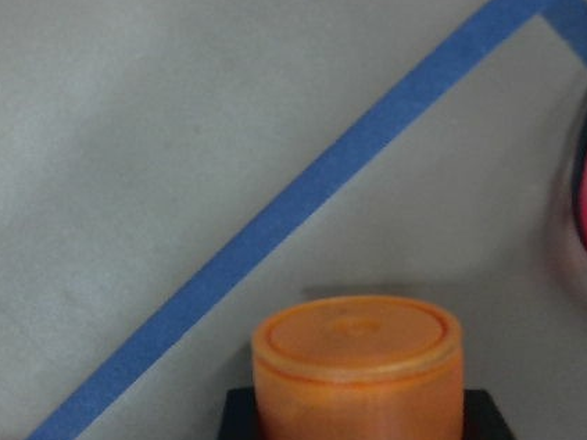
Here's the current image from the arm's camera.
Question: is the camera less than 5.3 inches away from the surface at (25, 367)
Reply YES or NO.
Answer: NO

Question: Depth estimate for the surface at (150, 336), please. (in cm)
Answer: 18.4 centimeters

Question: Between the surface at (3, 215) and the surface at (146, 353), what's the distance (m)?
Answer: 0.055 meters

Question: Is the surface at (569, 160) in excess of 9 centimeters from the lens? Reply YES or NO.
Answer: YES

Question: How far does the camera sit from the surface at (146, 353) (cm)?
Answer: 18.5 centimeters

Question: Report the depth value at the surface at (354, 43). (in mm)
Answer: 163 millimeters

